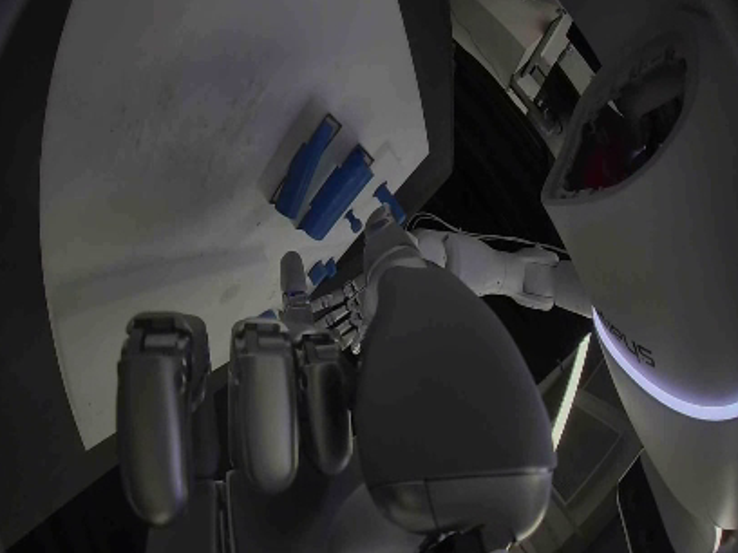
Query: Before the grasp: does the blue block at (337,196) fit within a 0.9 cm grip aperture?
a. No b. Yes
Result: a.
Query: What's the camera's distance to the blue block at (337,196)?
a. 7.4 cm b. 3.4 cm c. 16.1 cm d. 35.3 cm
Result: c.
